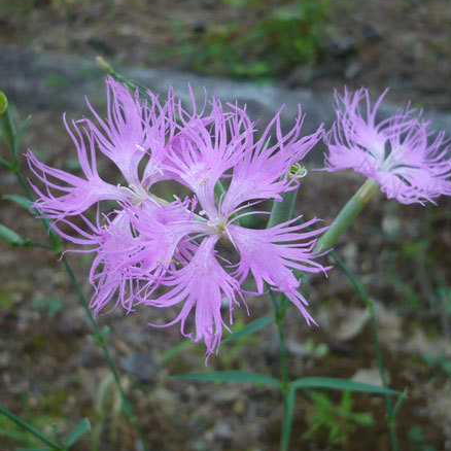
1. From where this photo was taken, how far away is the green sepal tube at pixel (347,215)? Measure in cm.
21.7 centimeters
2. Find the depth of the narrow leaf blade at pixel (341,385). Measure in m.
0.224 meters
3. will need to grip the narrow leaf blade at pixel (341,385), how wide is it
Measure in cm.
0.4 centimeters
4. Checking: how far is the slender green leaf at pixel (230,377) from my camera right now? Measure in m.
0.233 meters
